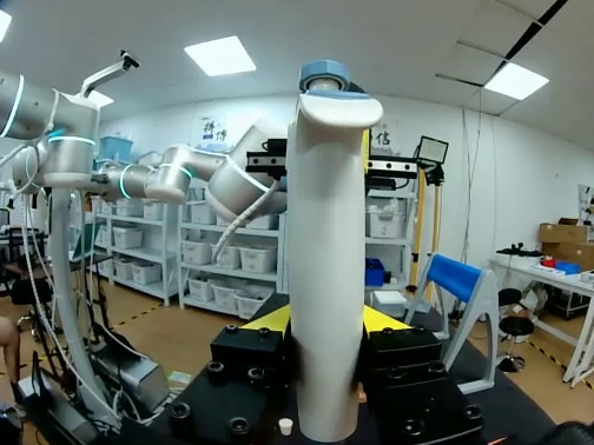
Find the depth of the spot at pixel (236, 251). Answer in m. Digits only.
2.4
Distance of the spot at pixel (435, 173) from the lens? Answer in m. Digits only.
2.0
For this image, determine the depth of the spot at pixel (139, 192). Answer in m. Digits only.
0.7
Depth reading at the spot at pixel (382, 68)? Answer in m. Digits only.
2.0
